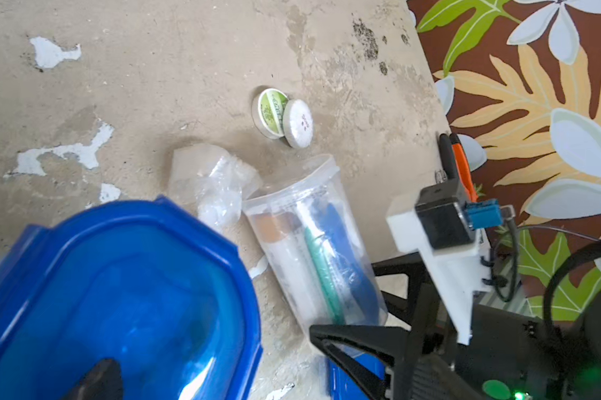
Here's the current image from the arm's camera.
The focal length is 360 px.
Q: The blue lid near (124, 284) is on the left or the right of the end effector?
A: left
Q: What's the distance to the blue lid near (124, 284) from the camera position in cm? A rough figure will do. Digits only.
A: 11
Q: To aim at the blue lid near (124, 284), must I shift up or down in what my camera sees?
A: up
